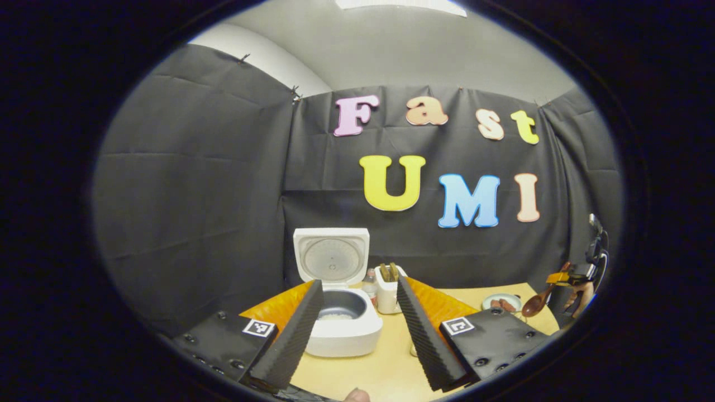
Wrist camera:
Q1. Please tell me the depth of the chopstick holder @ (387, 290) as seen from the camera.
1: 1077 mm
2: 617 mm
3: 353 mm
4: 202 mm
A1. 2

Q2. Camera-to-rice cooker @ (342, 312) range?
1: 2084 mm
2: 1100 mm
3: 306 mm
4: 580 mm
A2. 4

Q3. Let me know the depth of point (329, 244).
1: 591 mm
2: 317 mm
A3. 1

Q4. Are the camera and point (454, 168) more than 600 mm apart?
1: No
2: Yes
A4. 2

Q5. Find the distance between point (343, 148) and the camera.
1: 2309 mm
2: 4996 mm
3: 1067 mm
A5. 3

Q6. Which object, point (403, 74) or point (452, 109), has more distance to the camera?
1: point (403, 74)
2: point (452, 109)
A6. 1

